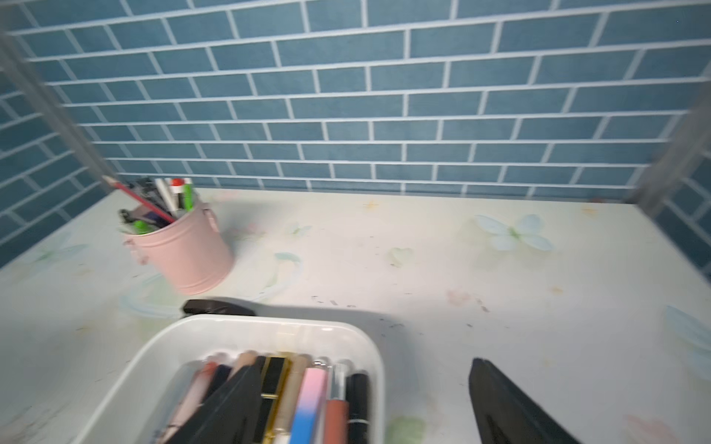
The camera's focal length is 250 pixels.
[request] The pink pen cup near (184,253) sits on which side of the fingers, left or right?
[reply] left
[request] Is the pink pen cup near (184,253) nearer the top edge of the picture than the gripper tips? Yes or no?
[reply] yes
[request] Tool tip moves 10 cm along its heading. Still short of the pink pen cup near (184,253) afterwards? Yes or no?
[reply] yes
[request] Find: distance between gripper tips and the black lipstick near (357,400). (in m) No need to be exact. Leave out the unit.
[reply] 0.18
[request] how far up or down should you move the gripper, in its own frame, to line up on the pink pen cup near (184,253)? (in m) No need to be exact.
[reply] 0.09 down
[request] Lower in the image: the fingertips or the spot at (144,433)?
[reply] the spot at (144,433)
